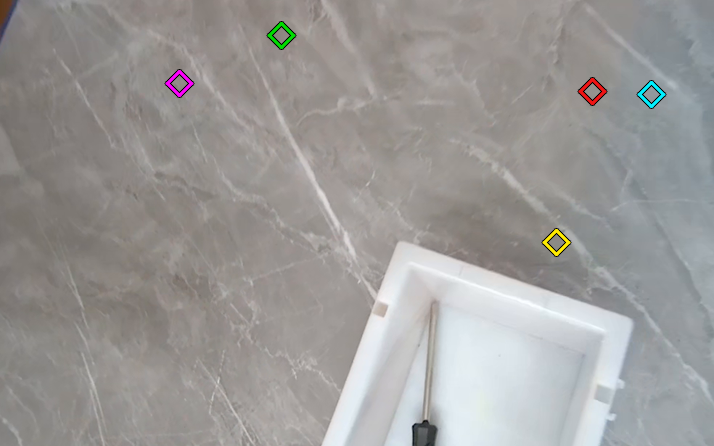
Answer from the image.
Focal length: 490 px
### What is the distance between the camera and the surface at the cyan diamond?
31 centimetres

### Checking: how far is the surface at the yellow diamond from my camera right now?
30 centimetres

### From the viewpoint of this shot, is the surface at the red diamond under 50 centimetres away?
yes

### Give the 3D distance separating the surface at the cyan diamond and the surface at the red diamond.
4 centimetres

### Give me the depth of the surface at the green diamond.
43 centimetres

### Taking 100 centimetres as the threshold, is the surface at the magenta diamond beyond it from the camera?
no

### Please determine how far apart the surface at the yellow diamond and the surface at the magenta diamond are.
33 centimetres

